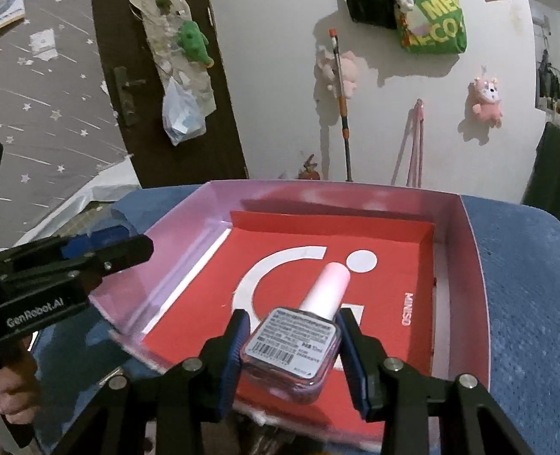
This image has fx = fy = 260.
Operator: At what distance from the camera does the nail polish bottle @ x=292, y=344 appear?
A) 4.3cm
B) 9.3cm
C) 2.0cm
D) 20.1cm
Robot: B)
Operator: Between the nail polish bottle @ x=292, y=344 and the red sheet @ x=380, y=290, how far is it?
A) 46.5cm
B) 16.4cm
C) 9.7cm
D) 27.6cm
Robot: B)
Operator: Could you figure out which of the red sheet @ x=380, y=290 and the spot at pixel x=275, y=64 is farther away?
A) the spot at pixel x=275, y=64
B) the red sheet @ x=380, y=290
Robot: A)
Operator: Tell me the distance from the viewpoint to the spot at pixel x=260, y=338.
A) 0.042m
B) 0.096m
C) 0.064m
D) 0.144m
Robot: B)
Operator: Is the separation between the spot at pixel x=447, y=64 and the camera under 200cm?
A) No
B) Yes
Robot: B)
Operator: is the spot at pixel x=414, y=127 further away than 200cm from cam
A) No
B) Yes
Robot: A)
